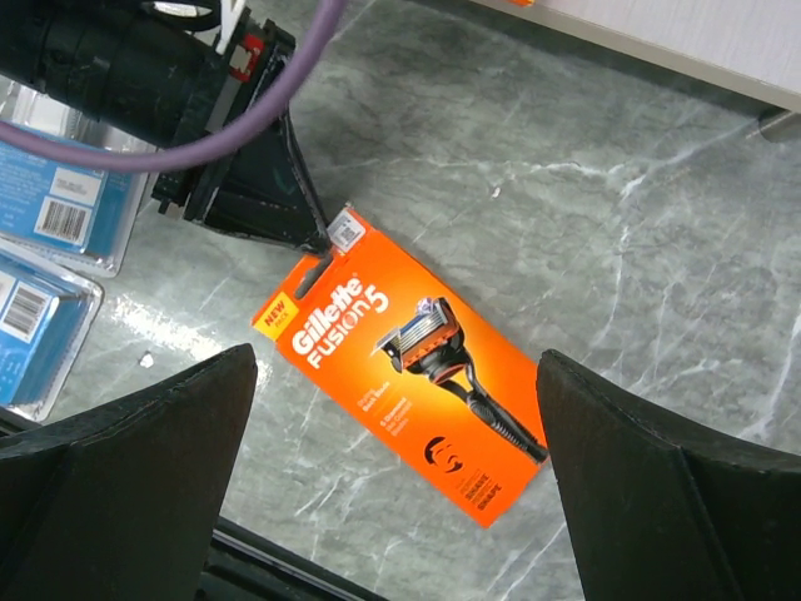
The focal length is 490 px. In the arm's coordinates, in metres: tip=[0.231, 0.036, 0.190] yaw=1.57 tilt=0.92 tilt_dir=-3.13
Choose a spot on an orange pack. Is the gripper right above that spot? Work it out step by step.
Orange pack: at (377, 332)
Spot straight below the gripper: (411, 337)
Gap right in the picture ≈ -0.021 m
Gap up in the picture ≈ 0.004 m
Picture right, in the arm's axes = (cos(yaw), sin(yaw)) = (cos(1.57), sin(1.57)) = (0.001, 1.000)
Picture up, in the arm's axes = (-sin(yaw), cos(yaw)) = (-1.000, 0.001)
Move = gap right * picture right + gap up * picture up = -0.021 * (0.001, 1.000) + 0.004 * (-1.000, 0.001) = (-0.004, -0.021) m
New position = tip + move = (0.231, 0.036) + (-0.004, -0.021) = (0.227, 0.015) m
Distance to move = sqrt((-0.004)^2 + (-0.021)^2) = 0.021 m
Lined up (within 0.02 m)? 0.021 >= 0.02, so no
